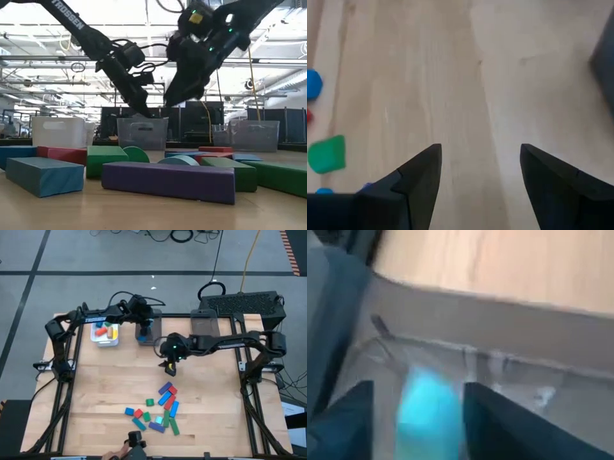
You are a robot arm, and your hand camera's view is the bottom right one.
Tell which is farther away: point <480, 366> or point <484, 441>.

Point <480, 366> lies farther out.

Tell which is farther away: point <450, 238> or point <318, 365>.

Point <450, 238> lies farther out.

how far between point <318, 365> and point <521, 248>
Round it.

Just about 0.14 m.

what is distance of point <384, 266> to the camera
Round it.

Roughly 0.24 m.

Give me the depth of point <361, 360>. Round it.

0.22 m.

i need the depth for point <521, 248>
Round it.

The depth is 0.23 m.

